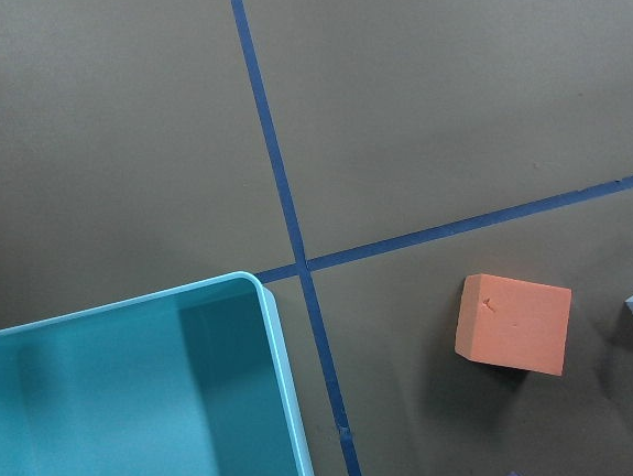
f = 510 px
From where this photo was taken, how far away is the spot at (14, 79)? Somewhere near 45.7 centimeters.
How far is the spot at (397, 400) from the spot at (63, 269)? Roughly 29.9 centimeters in a straight line.
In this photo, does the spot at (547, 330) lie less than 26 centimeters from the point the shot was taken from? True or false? false
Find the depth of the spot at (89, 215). The depth is 44.0 centimeters.
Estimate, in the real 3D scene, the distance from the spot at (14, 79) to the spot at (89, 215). roughly 14.4 centimeters
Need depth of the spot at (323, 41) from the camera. Roughly 44.3 centimeters from the viewpoint.
